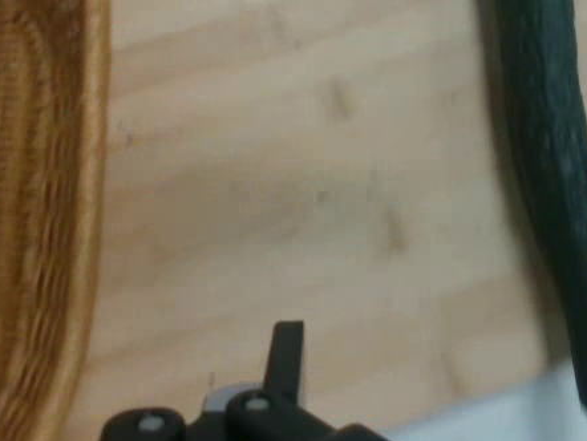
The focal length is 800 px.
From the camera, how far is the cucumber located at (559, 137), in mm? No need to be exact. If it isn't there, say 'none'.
Close to 355 mm.

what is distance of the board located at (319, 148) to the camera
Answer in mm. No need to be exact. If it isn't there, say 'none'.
Somewhere near 392 mm.

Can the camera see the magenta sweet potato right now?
No.

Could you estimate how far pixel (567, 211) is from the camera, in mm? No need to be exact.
Roughly 345 mm from the viewpoint.

